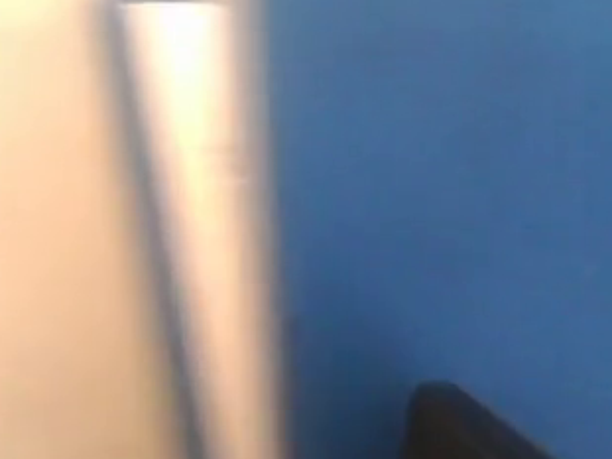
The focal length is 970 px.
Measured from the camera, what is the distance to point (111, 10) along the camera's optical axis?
185 millimetres

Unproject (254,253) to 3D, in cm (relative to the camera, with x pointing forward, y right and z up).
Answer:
(18.3, -1.0, -0.4)

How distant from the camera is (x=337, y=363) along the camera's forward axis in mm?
173

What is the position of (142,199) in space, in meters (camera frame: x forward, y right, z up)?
(0.176, -0.030, 0.005)

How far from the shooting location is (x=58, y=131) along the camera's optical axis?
0.173m

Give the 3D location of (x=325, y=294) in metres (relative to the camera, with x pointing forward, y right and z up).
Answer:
(0.176, 0.003, -0.012)

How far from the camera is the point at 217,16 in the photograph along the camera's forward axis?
19.6 cm

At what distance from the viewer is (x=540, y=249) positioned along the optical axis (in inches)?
7.70

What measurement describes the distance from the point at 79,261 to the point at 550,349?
0.090m

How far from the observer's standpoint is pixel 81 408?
0.526 ft

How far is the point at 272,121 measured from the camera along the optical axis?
0.607ft

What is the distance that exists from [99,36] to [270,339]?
0.066 metres

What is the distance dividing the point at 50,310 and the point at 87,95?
0.137 ft

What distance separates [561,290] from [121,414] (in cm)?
8.9

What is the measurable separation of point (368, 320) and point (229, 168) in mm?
39

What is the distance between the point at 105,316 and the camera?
16.7 cm

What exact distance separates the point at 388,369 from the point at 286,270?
0.025m

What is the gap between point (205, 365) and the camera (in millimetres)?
172
